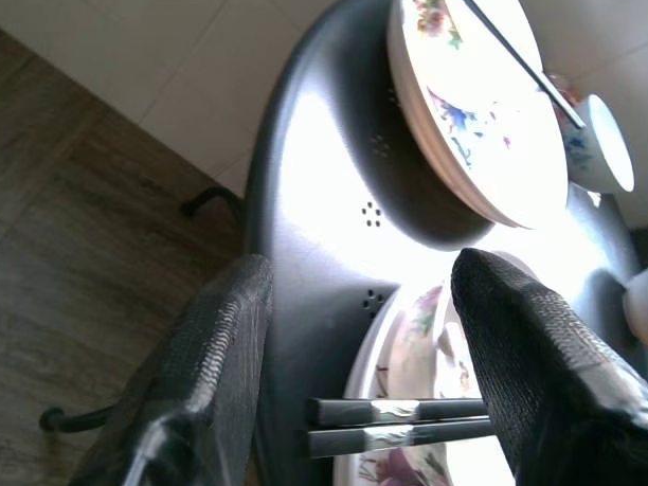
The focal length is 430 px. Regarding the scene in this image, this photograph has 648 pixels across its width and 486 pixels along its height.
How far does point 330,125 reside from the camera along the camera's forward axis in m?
0.233

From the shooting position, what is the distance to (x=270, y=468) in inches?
6.29

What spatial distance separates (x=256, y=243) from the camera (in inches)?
7.28

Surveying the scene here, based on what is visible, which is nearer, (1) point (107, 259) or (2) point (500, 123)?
(2) point (500, 123)

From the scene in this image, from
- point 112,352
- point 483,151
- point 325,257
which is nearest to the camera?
point 325,257

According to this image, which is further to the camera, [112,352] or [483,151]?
[112,352]

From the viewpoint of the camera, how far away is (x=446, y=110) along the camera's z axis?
29.7 cm

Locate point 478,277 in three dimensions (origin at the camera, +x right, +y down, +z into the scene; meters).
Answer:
(0.032, 0.007, 0.089)

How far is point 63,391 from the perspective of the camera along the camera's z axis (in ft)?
2.167

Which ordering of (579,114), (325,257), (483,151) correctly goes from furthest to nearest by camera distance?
(579,114)
(483,151)
(325,257)

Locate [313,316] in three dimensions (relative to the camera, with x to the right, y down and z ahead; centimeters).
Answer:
(-0.4, 3.2, 18.9)

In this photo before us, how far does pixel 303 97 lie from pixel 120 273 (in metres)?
0.676

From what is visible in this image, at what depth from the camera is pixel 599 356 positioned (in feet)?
0.198

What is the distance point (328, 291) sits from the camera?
0.653ft

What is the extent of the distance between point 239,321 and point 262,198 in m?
0.126

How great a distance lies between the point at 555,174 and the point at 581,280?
135mm

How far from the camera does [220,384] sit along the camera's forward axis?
0.061m

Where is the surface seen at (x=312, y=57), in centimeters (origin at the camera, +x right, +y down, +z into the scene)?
(-0.6, -10.5, 24.1)

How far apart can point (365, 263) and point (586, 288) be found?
31.3cm

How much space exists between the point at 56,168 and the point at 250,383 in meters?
0.857

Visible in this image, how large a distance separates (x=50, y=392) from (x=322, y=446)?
69.7 centimetres

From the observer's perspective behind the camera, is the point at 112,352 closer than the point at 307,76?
No

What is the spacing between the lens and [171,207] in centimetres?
85.3
